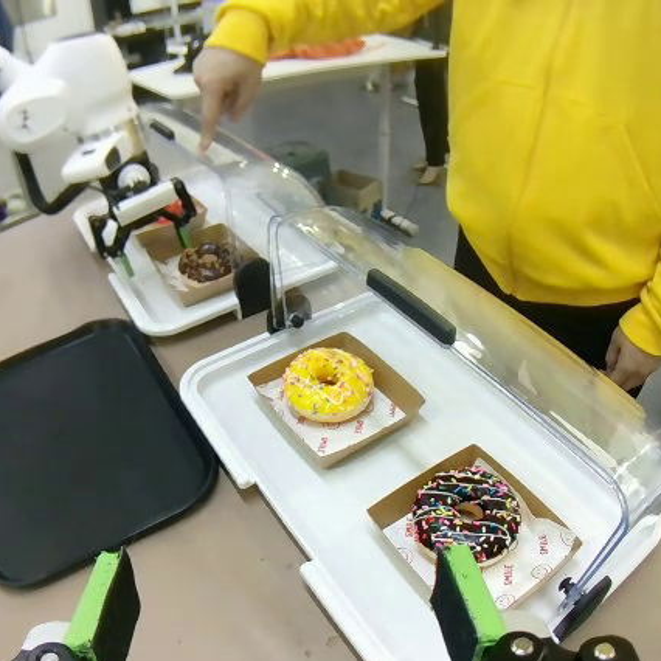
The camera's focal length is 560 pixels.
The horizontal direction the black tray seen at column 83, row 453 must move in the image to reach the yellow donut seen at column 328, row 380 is right.
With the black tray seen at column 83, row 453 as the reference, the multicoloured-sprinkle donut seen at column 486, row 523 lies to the right in the picture.
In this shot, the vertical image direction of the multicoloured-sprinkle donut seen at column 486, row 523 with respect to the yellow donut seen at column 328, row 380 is down.
